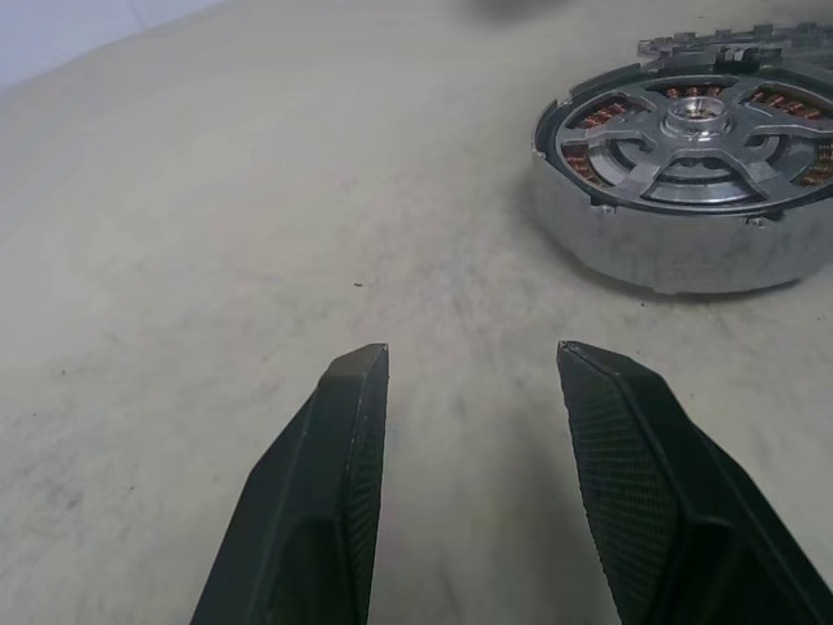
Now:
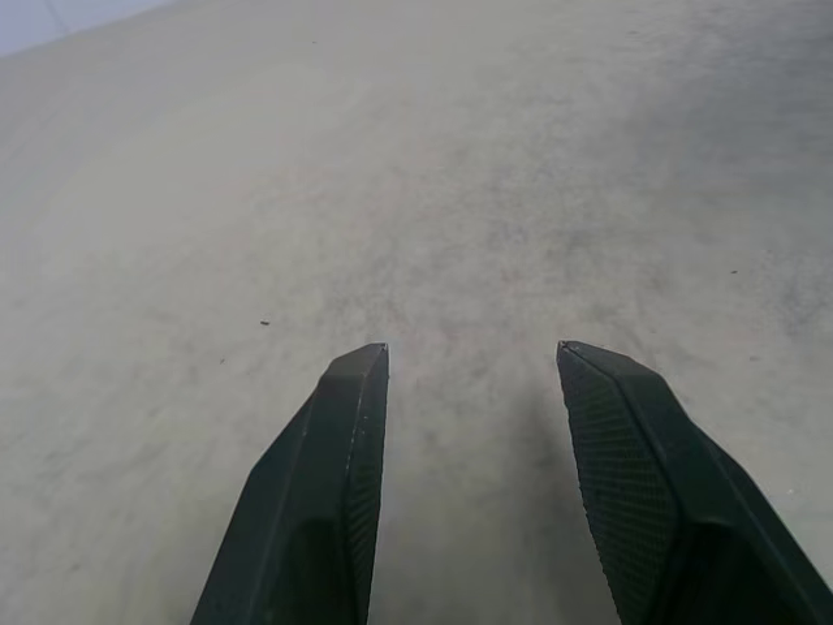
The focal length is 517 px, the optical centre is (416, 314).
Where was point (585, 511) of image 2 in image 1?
on the gripper
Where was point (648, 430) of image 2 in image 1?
on the gripper
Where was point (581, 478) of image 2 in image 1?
on the gripper
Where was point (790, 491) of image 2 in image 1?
out of view
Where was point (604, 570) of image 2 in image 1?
on the gripper
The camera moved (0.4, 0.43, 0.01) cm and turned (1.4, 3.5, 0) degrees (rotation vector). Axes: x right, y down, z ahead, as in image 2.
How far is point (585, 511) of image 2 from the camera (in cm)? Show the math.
In image 1: it moves with the camera, so can't triangulate
Estimated depth ≈ 8.3 cm
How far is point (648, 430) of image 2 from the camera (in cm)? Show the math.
In image 1: it moves with the camera, so can't triangulate
Estimated depth ≈ 6.6 cm
